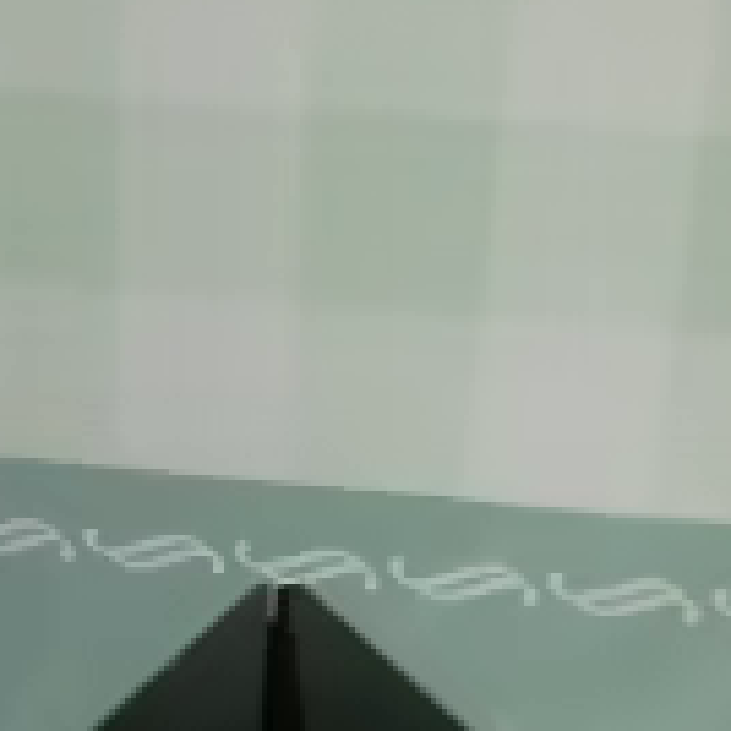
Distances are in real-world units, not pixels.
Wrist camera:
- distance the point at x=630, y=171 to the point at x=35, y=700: 19.2 centimeters
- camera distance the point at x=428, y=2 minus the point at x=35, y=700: -4.2 centimeters
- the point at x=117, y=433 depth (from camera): 29.4 centimeters
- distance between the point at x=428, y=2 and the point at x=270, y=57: 3.5 centimeters
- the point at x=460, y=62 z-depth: 27.0 centimeters
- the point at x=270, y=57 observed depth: 27.1 centimeters
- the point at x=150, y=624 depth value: 30.4 centimeters
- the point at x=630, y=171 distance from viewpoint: 27.6 centimeters
